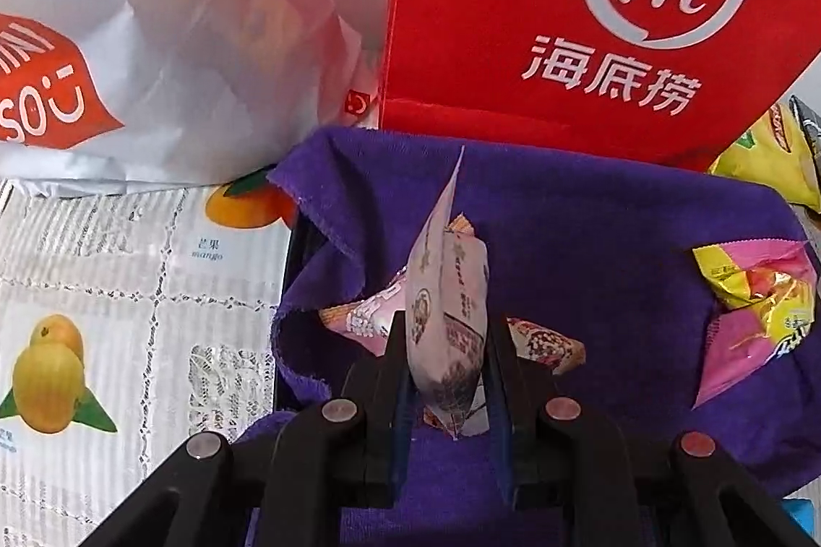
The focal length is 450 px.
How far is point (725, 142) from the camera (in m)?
0.24
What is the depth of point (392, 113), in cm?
22.7
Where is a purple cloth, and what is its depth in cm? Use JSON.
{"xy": [600, 260], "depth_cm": 24.7}
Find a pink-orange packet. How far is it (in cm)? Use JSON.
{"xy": [361, 325], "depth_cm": 17.3}
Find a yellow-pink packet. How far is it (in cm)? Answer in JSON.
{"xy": [755, 296], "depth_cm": 19.2}
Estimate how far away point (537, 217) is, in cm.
25.2
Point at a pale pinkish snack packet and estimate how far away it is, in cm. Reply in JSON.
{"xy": [444, 318], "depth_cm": 9.6}
